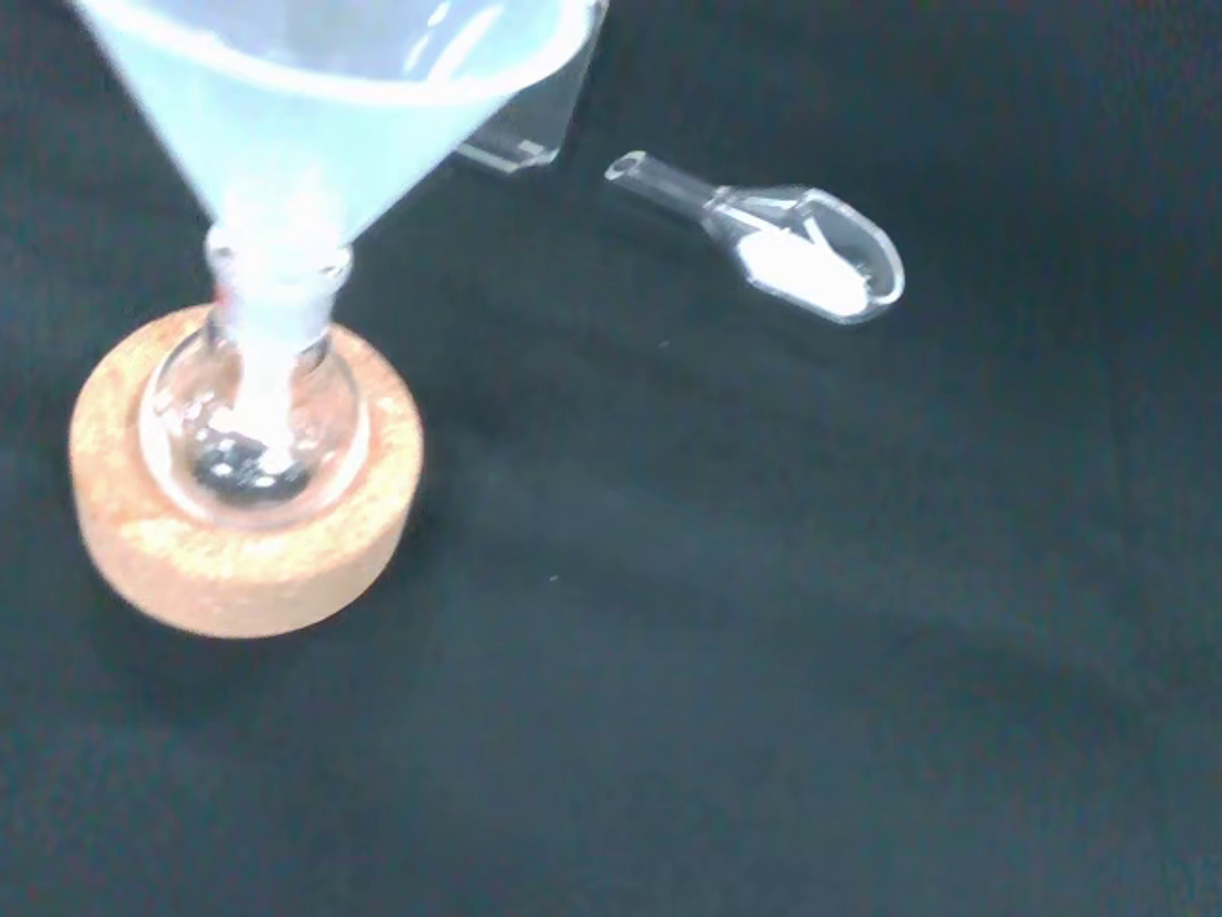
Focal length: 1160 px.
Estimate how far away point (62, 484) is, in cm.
28.8
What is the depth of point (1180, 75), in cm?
56.8
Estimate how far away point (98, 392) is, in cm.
25.7
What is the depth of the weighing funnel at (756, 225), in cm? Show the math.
Actual span ≈ 10.9 cm
Opposite edges: (615, 162), (902, 290)
Span in pixels = √((902 − 615)² + (290 − 162)²) = 314 px
Distance = focal length × actual span ÷ span in pixels = 1160 × 10.9 ÷ 314 = 40.3 cm
